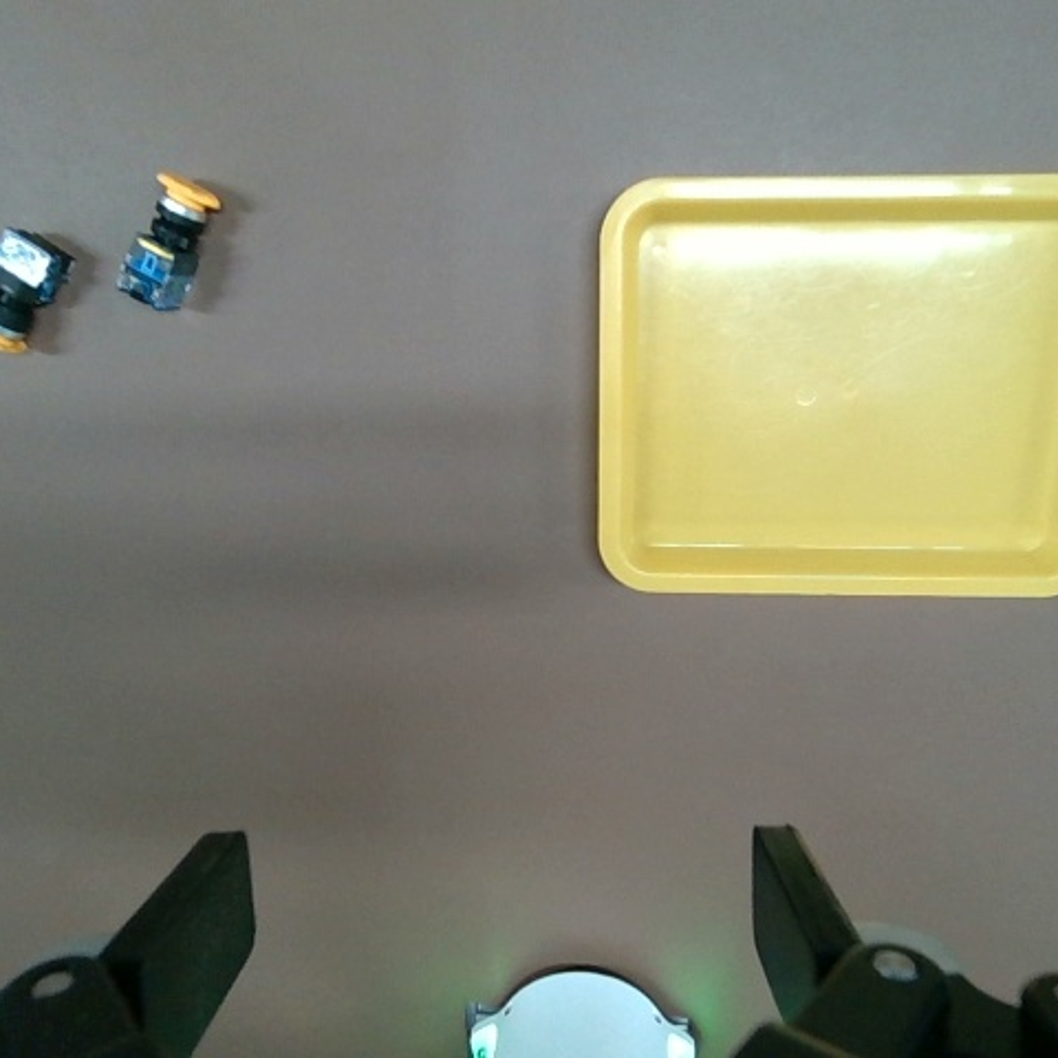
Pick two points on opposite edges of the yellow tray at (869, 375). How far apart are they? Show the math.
Real size ~ 26.2 cm
Edges: (879, 179), (879, 594)
Size in pixels = 594 - 179 = 415 px
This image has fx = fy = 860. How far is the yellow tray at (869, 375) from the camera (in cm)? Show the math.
Distance from the camera = focal length * real size / size in pixels = 860 * 26.2 / 415 = 54.3 cm
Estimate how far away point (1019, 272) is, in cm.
53.4
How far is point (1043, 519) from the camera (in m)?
0.577
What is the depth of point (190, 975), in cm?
12.5
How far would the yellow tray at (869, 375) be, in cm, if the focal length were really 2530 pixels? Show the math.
Distance from the camera = focal length * real size / size in pixels = 2530 * 26.2 / 415 = 159.7 cm
